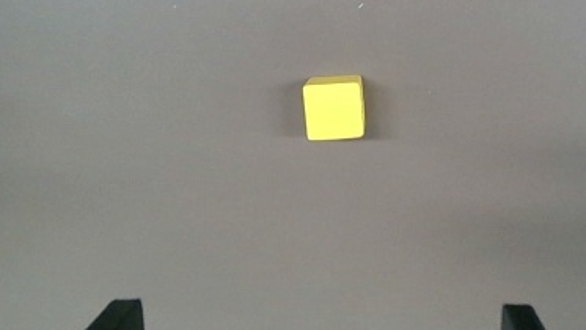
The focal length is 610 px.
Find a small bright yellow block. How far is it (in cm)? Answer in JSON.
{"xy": [335, 99], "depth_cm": 52.0}
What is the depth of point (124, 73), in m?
0.57
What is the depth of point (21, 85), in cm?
57.8
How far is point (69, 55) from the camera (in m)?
0.57
